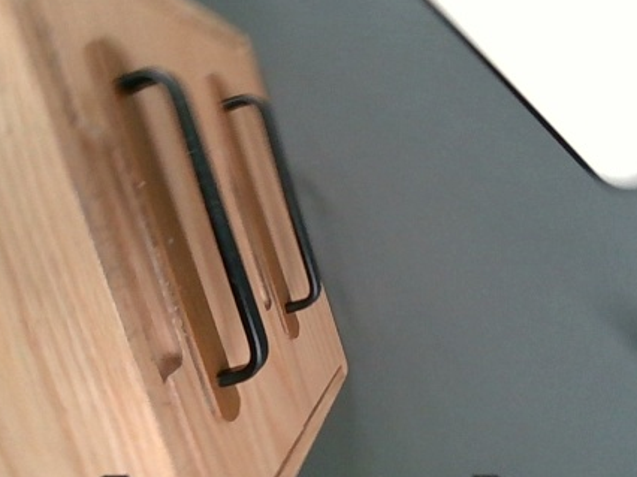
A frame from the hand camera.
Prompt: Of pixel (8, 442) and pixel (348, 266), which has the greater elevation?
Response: Pixel (8, 442).

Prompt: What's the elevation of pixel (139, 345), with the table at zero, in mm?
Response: Roughly 336 mm.

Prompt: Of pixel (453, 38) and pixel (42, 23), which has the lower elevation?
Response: Pixel (453, 38).

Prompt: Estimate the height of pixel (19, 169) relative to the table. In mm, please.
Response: Roughly 345 mm.

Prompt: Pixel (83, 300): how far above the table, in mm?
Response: Roughly 344 mm.

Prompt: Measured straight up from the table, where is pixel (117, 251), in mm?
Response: Roughly 330 mm.

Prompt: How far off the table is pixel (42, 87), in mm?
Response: Roughly 343 mm.

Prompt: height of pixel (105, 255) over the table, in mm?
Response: Roughly 339 mm.

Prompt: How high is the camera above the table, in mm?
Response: Roughly 552 mm.

